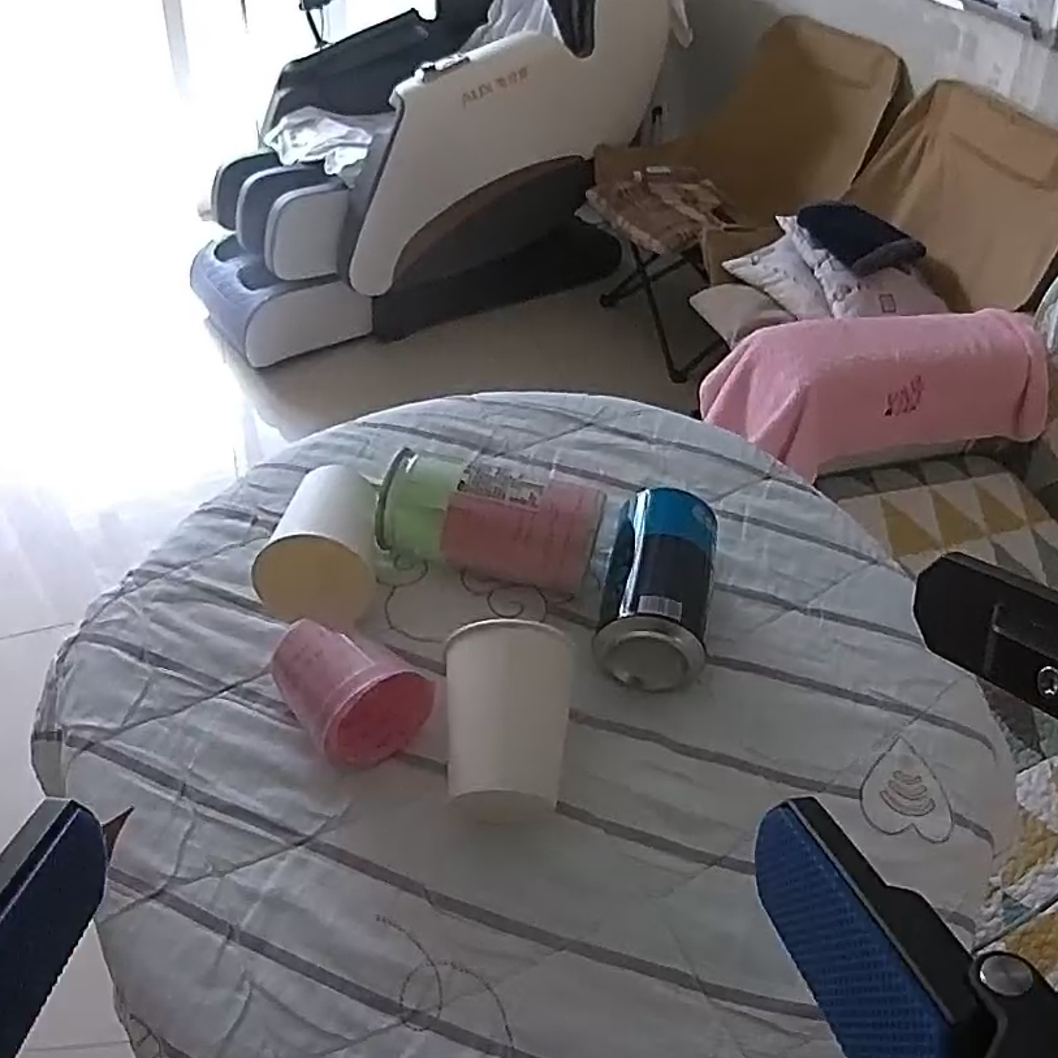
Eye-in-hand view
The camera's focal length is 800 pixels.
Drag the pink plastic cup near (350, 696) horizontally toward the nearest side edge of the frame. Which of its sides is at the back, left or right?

right

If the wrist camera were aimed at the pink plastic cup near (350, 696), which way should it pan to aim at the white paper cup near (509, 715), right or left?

right

